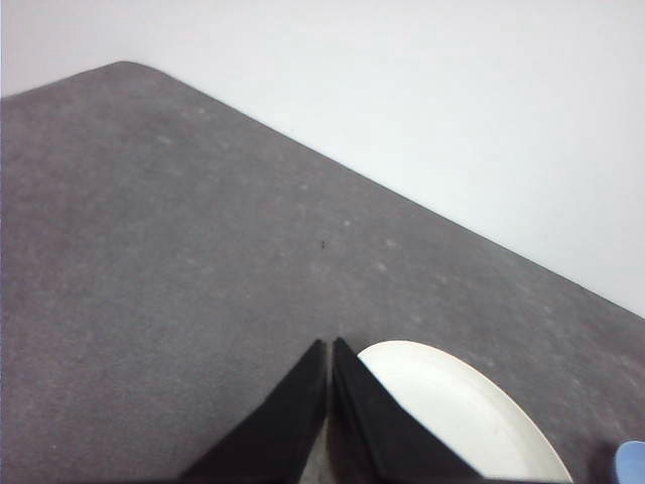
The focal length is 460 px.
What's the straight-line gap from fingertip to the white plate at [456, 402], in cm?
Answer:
31.2
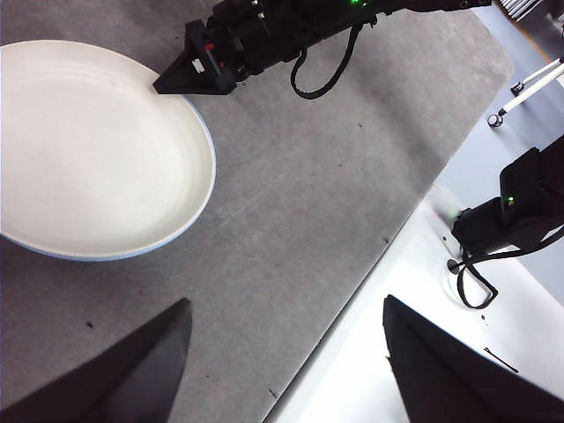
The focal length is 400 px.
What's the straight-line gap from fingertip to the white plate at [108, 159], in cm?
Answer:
26.4
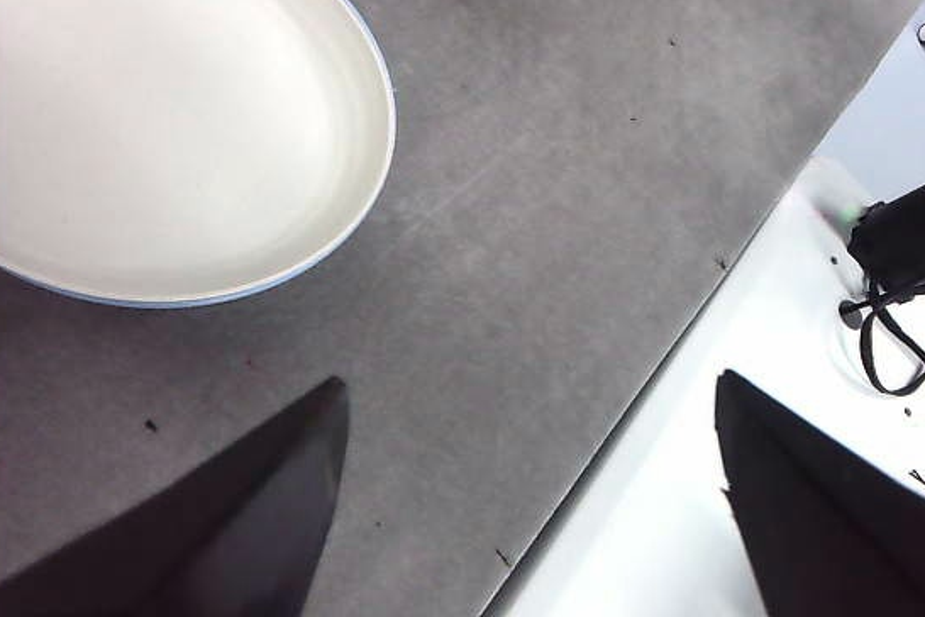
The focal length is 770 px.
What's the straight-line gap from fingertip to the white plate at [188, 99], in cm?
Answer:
26.2
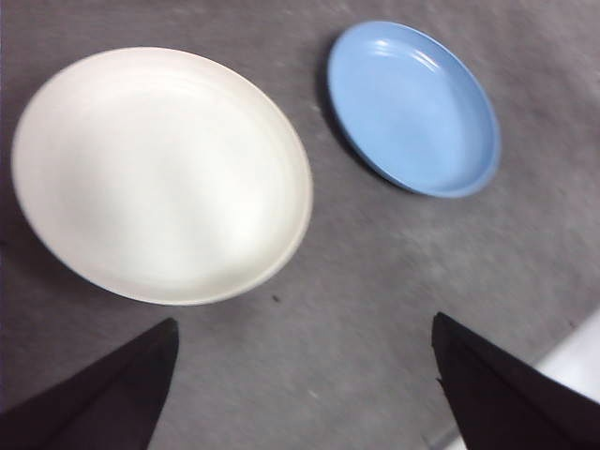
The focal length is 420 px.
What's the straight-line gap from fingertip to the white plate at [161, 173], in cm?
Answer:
24.0
